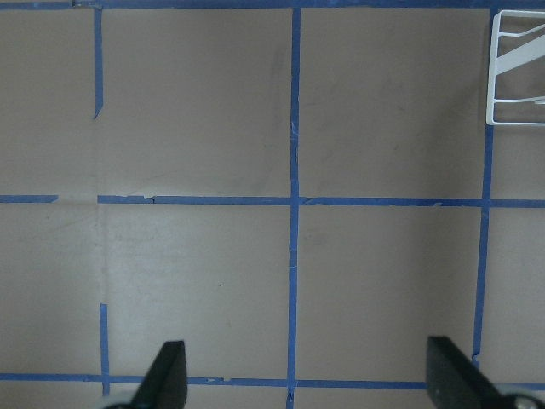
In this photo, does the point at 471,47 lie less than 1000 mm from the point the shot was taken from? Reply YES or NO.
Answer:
YES.
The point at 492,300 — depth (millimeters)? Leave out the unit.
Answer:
505
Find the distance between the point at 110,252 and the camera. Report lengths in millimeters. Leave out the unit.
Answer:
511
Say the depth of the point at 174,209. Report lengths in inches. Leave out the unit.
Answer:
19.8
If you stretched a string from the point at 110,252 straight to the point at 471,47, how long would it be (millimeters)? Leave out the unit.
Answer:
516
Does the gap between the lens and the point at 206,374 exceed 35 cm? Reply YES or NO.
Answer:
YES.
